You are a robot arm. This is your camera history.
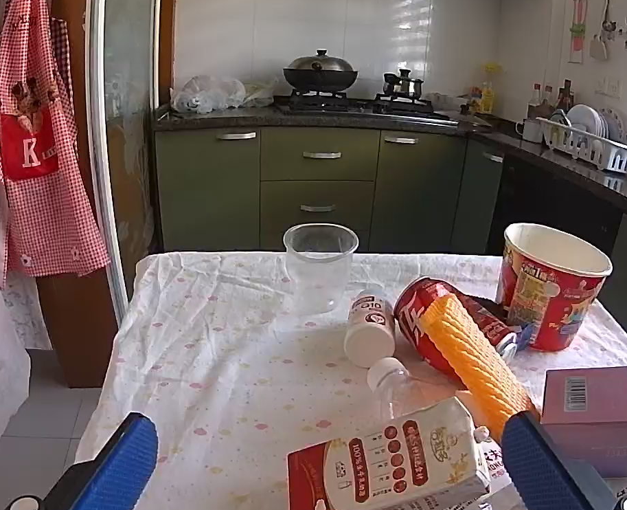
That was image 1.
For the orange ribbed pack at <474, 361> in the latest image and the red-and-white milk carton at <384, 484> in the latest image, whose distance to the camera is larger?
orange ribbed pack

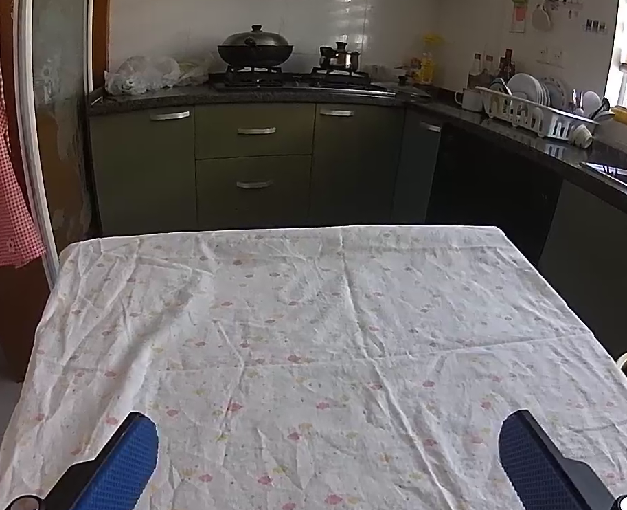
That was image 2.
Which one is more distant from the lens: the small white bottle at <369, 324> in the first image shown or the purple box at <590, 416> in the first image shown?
small white bottle

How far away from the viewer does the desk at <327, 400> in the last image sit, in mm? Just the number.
320

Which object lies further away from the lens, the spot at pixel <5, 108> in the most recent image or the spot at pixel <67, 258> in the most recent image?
spot at pixel <5, 108> in the most recent image

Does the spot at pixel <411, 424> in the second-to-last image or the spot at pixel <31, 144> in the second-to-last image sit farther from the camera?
spot at pixel <31, 144> in the second-to-last image

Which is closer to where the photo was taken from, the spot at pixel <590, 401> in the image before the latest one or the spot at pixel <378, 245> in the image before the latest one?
spot at pixel <590, 401> in the image before the latest one

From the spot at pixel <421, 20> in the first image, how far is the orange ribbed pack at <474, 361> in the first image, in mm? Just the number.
2131

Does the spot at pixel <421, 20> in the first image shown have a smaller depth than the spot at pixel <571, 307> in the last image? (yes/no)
no

